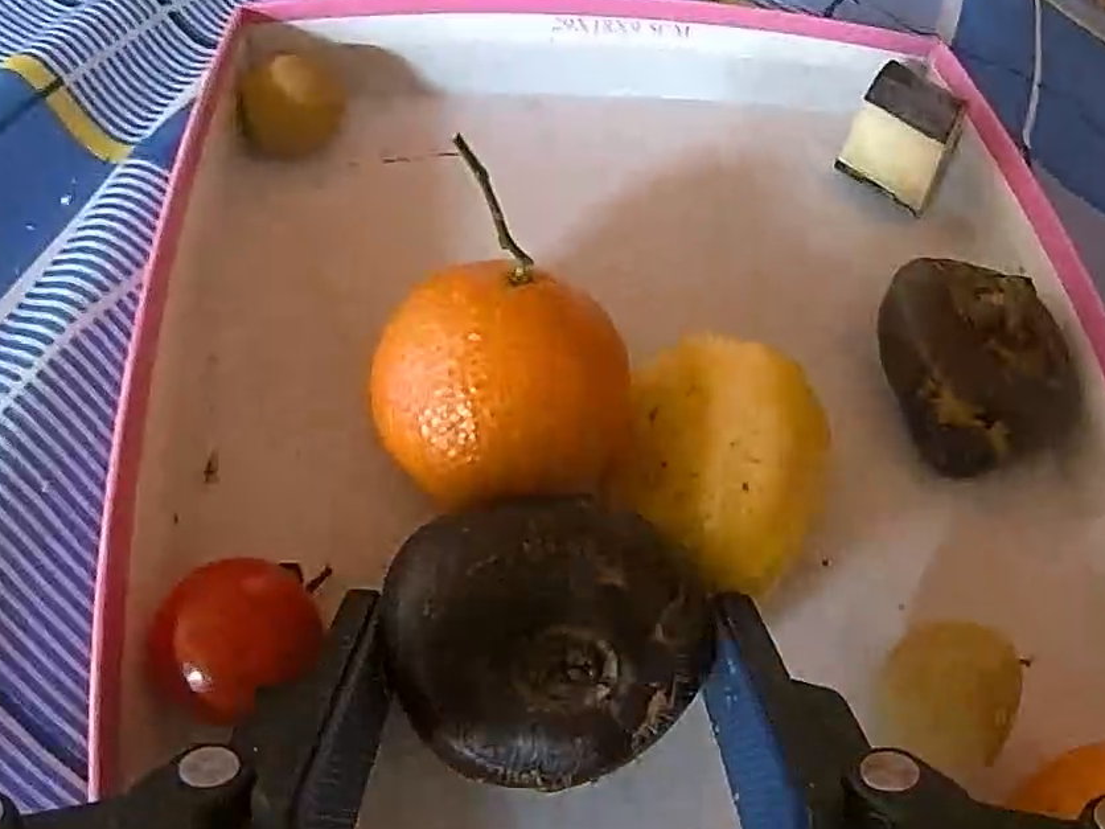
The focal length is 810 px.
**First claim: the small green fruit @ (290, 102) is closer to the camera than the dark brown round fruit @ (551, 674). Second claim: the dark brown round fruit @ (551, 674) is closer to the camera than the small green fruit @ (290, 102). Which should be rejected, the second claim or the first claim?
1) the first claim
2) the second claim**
1)

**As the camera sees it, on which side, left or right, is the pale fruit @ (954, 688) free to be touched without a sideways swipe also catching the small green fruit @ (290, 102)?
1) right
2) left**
1)

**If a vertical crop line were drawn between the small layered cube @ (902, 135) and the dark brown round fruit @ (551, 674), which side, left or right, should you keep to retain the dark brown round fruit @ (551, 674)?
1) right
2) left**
2)

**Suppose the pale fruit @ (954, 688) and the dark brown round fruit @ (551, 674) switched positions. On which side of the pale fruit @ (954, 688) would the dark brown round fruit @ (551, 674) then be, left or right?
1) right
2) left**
1)

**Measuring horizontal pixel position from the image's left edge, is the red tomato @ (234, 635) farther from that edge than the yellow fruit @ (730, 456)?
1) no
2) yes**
1)

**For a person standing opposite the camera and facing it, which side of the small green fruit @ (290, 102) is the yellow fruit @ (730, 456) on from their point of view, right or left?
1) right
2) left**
2)

